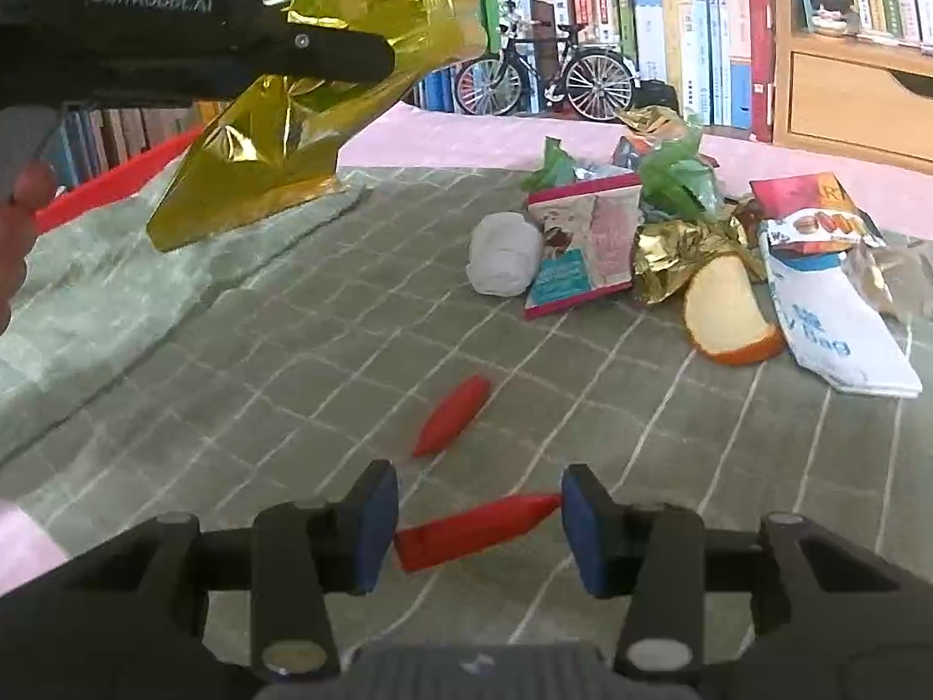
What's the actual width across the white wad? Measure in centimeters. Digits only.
3.6
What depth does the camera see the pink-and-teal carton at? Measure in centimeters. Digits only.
26.9
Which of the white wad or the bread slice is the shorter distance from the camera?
bread slice
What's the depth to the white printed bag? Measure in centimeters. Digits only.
22.5
